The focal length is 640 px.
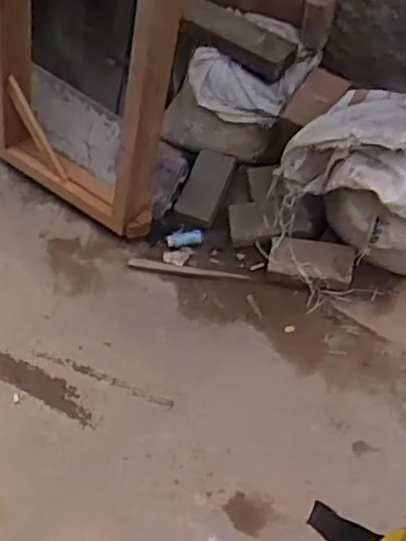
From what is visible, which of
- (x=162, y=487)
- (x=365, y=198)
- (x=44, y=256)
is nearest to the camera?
(x=162, y=487)

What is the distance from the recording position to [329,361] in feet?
5.464

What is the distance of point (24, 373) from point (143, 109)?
2.362 feet

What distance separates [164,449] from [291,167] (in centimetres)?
76.2

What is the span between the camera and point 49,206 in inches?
75.33

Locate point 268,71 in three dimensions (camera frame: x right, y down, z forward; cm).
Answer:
(16.5, -51.1, 178.9)

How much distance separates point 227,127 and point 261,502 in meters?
1.021

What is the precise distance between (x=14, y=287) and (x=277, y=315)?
72.8 centimetres

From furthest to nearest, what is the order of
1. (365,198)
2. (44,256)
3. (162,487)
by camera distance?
(44,256) → (365,198) → (162,487)

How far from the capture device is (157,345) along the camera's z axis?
168.1 cm

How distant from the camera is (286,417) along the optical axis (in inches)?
62.58

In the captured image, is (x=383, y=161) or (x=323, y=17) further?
(x=323, y=17)

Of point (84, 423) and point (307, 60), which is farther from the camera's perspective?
point (307, 60)

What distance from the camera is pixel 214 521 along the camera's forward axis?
4.634ft

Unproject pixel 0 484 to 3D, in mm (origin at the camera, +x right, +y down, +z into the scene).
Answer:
(-489, 517, 1459)

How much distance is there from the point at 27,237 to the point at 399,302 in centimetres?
104.9

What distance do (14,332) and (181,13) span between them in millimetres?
924

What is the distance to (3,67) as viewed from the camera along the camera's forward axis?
1826 mm

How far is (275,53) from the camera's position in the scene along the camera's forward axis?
1.771m

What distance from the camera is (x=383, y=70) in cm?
179.8

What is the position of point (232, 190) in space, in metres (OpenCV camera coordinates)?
(0.078, -0.220, 1.879)

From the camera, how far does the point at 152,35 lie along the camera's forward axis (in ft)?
4.891

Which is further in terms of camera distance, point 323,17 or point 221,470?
point 323,17
